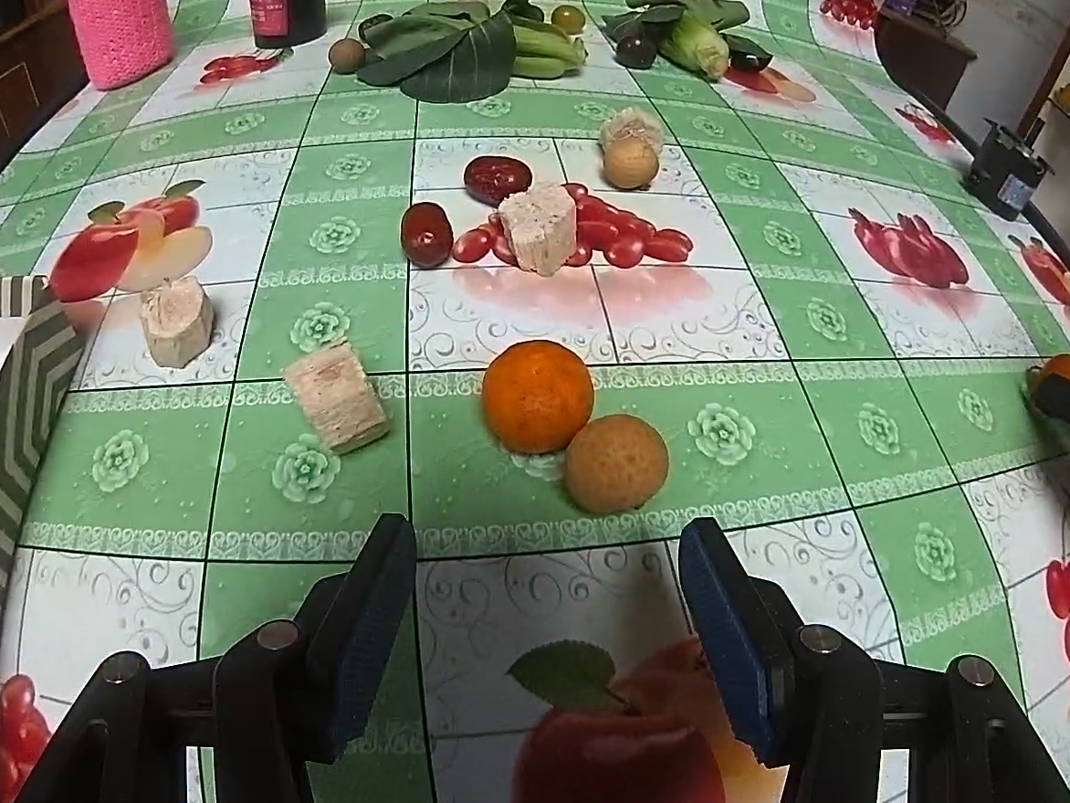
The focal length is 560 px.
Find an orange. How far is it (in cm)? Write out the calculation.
Location: (540, 385)
Endpoints: (537, 340), (537, 453)
Span in pixels = 453 - 340 = 113 px
Real span ≈ 3.0 cm
Depth = focal length * real span / span in pixels = 560 * 3.0 / 113 = 14.9 cm
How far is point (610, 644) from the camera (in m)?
0.130
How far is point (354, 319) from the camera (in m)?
0.182
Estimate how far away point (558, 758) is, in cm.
11.2
